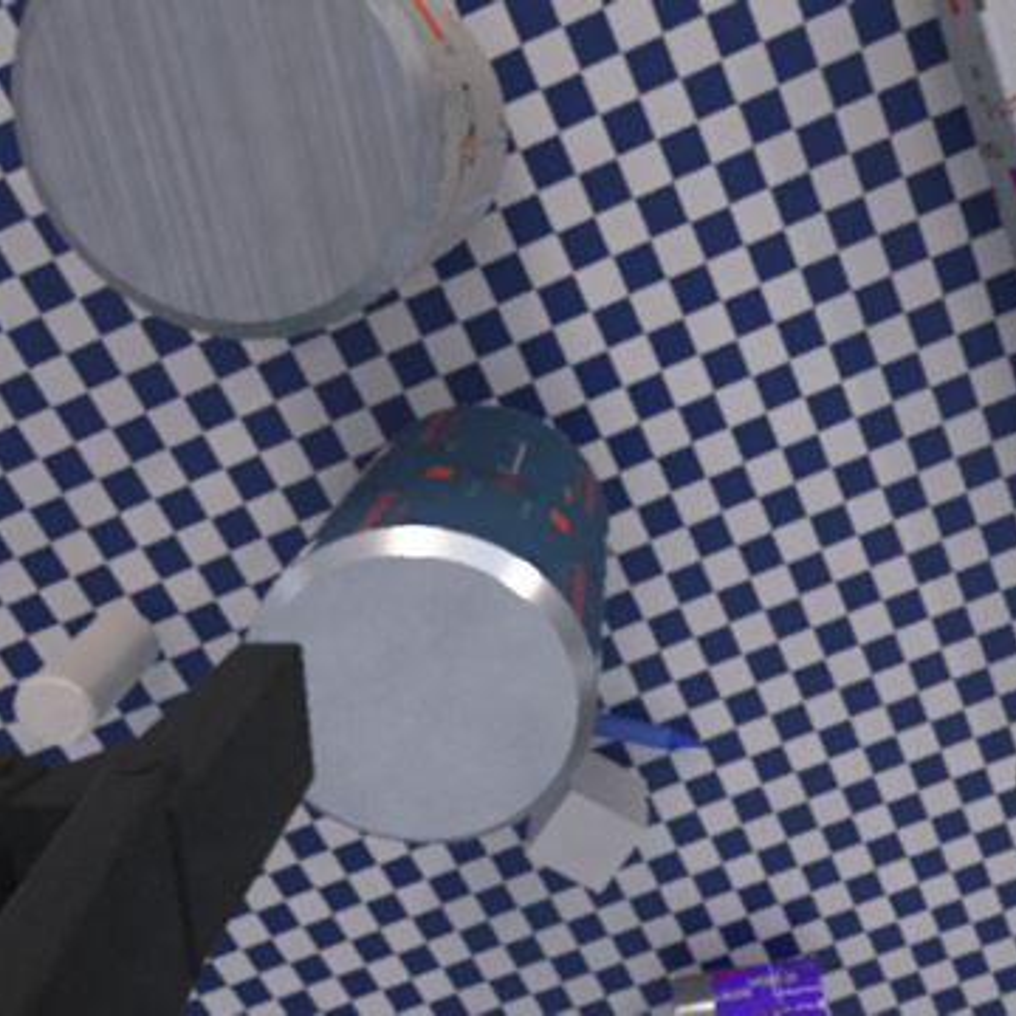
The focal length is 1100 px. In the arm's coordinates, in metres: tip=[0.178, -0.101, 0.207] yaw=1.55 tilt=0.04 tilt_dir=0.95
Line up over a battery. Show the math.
Battery: pixel (754, 992)
Going straight down, the gripper lands at: (650, 407)
Offset right in the picture ≈ 0.037 m
Offset up in the picture ≈ -0.194 m
Picture right, in the arm's axes = (cos(yaw), sin(yaw)) = (cos(1.55), sin(1.55)) = (0.021, 1.000)
Picture up, in the arm's axes = (-sin(yaw), cos(yaw)) = (-1.000, 0.021)
Move = offset right · picture right + offset up · picture up = 0.037 · (0.021, 1.000) + (-0.194) · (-1.000, 0.021) = (0.195, 0.033) m
New position = tip + move = (0.178, -0.101) + (0.195, 0.033) = (0.373, -0.068) m
Length of the move = √(0.195² + 0.033²) = 0.198 m
Lined up to begin with (within 0.02 m)? 0.198 ≥ 0.02, so no
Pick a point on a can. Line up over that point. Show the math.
Can: pixel (450, 627)
Going straight down, the gripper lands at: (650, 407)
Offset right in the picture ≈ -0.041 m
Offset up in the picture ≈ -0.018 m
Picture right, in the arm's axes = (cos(yaw), sin(yaw)) = (cos(1.55), sin(1.55)) = (0.021, 1.000)
Picture up, in the arm's axes = (-sin(yaw), cos(yaw)) = (-1.000, 0.021)
Move = offset right · picture right + offset up · picture up = -0.041 · (0.021, 1.000) + (-0.018) · (-1.000, 0.021) = (0.017, -0.041) m
New position = tip + move = (0.178, -0.101) + (0.017, -0.041) = (0.195, -0.142) m
Length of the move = √(0.017² + (-0.041)²) = 0.044 m
Lined up to begin with (within 0.02 m)? 0.044 ≥ 0.02, so no
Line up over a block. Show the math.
Block: pixel (591, 822)
Going straight down, the gripper lands at: (650, 407)
Offset right in the picture ≈ -0.016 m
Offset up in the picture ≈ -0.122 m
Picture right, in the arm's axes = (cos(yaw), sin(yaw)) = (cos(1.55), sin(1.55)) = (0.021, 1.000)
Picture up, in the arm's axes = (-sin(yaw), cos(yaw)) = (-1.000, 0.021)
Move = offset right · picture right + offset up · picture up = -0.016 · (0.021, 1.000) + (-0.122) · (-1.000, 0.021) = (0.122, -0.019) m
New position = tip + move = (0.178, -0.101) + (0.122, -0.019) = (0.300, -0.120) m
Length of the move = √(0.122² + (-0.019)²) = 0.123 m
Lined up to begin with (within 0.02 m)? 0.123 ≥ 0.02, so no
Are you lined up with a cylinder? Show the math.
Cylinder: pixel (86, 678)
Going straight down, the gripper lands at: (650, 407)
Offset right in the picture ≈ -0.153 m
Offset up in the picture ≈ -0.067 m
Picture right, in the arm's axes = (cos(yaw), sin(yaw)) = (cos(1.55), sin(1.55)) = (0.021, 1.000)
Picture up, in the arm's axes = (-sin(yaw), cos(yaw)) = (-1.000, 0.021)
Move = offset right · picture right + offset up · picture up = -0.153 · (0.021, 1.000) + (-0.067) · (-1.000, 0.021) = (0.064, -0.154) m
New position = tip + move = (0.178, -0.101) + (0.064, -0.154) = (0.242, -0.255) m
Length of the move = √(0.064² + (-0.154)²) = 0.167 m
Lined up (within 0.02 m)? 0.167 ≥ 0.02, so no
